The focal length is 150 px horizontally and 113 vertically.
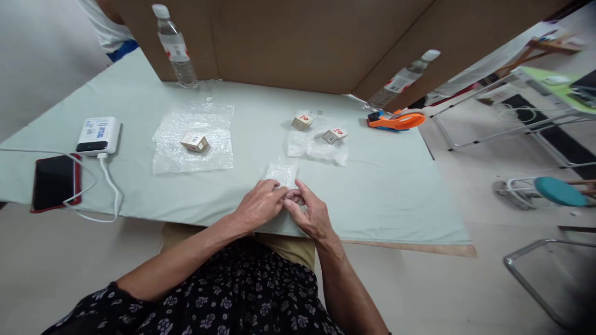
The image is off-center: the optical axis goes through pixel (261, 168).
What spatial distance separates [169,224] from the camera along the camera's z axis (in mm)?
444

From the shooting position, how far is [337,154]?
442 mm

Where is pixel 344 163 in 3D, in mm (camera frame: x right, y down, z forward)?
(244, -18, 430)

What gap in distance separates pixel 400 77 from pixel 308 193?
571 mm

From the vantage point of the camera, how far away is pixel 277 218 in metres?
0.336

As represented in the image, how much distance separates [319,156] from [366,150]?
17.8cm

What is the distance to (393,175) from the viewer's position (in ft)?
1.404

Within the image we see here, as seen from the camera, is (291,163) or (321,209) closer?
(321,209)

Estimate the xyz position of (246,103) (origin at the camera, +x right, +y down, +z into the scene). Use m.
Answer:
(-0.052, -0.305, 0.522)

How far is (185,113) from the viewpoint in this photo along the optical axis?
467 millimetres

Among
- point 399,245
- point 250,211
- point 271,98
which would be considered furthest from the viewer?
point 271,98

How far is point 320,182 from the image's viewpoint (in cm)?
39.5

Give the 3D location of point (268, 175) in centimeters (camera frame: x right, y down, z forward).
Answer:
(2.0, 2.3, 38.9)

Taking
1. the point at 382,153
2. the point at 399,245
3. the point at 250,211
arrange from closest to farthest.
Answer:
1. the point at 250,211
2. the point at 399,245
3. the point at 382,153

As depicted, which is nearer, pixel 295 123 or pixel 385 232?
pixel 385 232

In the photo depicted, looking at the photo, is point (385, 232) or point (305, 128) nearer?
point (385, 232)

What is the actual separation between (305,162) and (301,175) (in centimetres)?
6.3

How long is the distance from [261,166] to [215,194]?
0.504 ft

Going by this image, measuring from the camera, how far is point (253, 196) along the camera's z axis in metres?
0.267

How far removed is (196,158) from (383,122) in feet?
2.075

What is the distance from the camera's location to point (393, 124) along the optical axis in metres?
0.510

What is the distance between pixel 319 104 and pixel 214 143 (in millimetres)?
456

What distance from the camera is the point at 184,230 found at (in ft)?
1.401
